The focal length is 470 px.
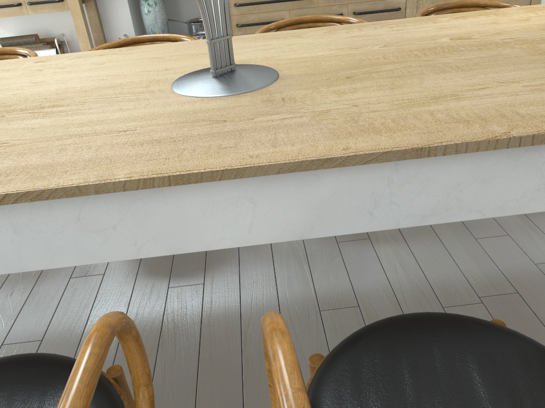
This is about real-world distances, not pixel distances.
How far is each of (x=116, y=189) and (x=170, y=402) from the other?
811 millimetres

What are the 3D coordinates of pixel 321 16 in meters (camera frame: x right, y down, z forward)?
(0.23, -0.81, 2.21)

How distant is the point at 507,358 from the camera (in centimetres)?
75

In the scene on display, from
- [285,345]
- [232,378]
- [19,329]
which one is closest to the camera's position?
[285,345]

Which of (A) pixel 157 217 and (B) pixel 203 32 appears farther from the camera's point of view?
(B) pixel 203 32

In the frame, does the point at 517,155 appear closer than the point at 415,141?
No

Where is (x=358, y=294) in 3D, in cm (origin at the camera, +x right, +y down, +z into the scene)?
(29, 36, 161)

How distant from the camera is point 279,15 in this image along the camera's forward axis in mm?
3865

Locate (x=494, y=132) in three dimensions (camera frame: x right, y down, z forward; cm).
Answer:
(36, -9, 77)

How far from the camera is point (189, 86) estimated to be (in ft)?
3.63

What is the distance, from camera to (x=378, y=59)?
121 centimetres

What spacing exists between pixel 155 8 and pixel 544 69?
12.6 feet

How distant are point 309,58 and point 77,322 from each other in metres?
1.16

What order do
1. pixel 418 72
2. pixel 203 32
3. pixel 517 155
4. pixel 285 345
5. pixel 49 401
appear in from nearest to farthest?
pixel 285 345 → pixel 49 401 → pixel 517 155 → pixel 418 72 → pixel 203 32

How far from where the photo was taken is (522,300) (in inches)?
59.9

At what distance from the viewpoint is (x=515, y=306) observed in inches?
59.1

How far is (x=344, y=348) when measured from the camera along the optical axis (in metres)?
0.80

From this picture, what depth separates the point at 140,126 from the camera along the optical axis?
93 cm

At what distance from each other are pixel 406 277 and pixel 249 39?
0.98m

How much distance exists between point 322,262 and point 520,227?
802 mm

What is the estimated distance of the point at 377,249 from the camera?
5.95 ft

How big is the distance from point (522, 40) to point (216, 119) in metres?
0.87
